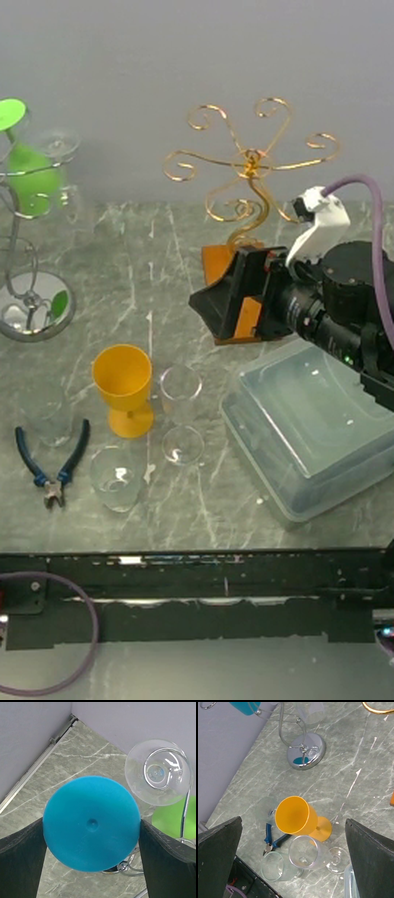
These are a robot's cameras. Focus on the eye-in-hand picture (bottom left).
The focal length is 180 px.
which of point (171,729) and point (3,890) does the camera see from farther away
Answer in a sentence. Of the two, point (171,729) and point (3,890), the farther is point (171,729).
How far is it from point (171,729) over to point (28,872)? Answer in a sentence. A straight line from point (171,729) to point (28,872) would be 0.415 metres long.
How far from the camera would you say point (102,857) is? Answer in a sentence. The range from the camera to point (102,857) is 0.133 metres.
Is point (28,872) set back farther from the camera than point (163,711)? No
